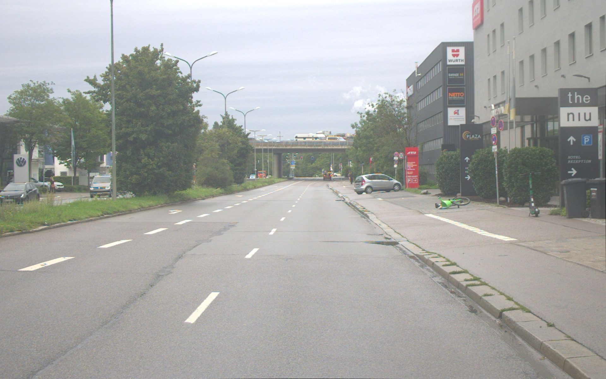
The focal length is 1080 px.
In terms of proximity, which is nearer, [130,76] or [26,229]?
[26,229]

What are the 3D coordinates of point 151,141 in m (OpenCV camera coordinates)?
(-7.82, -2.27, 56.56)

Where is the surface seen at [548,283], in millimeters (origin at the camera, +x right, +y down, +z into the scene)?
(3159, 1236, 13830)

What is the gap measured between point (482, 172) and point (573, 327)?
40073mm

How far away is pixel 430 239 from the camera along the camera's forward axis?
2562cm

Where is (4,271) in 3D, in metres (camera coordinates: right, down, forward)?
(-4.67, 1.34, 17.04)

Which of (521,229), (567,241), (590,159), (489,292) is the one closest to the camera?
(489,292)

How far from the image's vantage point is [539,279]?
46.8 feet

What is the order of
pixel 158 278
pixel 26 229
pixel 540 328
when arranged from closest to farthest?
1. pixel 540 328
2. pixel 158 278
3. pixel 26 229

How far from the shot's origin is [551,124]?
59.4 meters

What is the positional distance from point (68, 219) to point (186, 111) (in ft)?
82.3

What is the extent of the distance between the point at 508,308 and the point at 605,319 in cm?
149

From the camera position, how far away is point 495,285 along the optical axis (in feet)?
45.2

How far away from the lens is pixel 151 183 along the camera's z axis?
56.4 m

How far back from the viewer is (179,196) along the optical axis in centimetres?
5608

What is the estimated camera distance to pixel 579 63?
52.1 metres

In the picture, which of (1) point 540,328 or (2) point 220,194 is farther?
(2) point 220,194

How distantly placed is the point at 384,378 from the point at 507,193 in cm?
4171

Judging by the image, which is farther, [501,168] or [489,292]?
[501,168]

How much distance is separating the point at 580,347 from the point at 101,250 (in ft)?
46.5

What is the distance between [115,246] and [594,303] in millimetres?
13534

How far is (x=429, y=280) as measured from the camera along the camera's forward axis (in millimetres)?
15813

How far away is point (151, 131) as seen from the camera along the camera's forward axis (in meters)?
55.6
